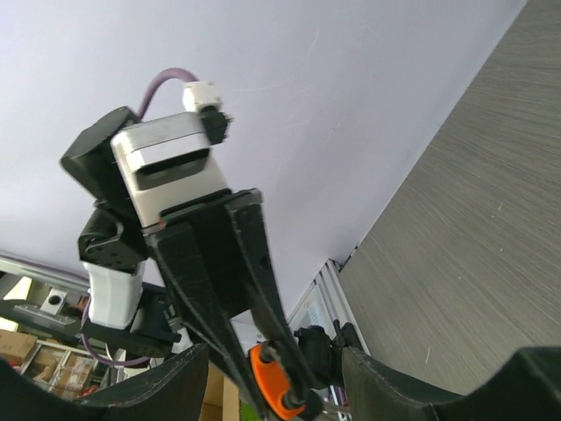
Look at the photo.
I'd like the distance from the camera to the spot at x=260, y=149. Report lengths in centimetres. about 59.6 centimetres
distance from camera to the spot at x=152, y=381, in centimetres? about 8.3 centimetres
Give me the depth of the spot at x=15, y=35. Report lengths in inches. about 18.4 inches
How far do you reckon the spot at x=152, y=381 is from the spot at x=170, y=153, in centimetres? about 12.6 centimetres
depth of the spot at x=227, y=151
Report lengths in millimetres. about 591 millimetres
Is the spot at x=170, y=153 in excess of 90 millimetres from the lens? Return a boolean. true
